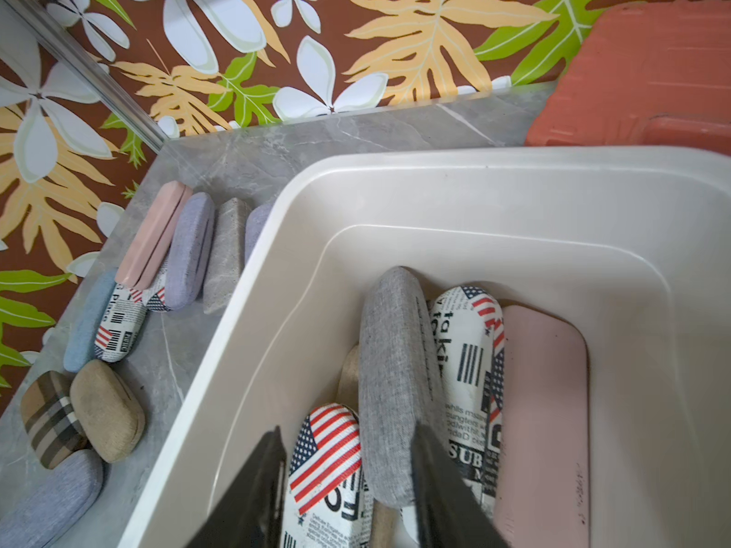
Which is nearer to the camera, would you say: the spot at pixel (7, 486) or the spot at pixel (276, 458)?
spot at pixel (276, 458)
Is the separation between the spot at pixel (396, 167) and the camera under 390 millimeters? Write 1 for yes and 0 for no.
1
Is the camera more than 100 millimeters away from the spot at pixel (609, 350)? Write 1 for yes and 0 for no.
1
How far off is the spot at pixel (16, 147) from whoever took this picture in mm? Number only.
485
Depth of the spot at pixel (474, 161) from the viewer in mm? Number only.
167
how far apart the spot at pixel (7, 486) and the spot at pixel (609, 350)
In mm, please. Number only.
736
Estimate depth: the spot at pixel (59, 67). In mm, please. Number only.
530
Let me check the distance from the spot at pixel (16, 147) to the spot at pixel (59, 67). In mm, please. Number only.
168
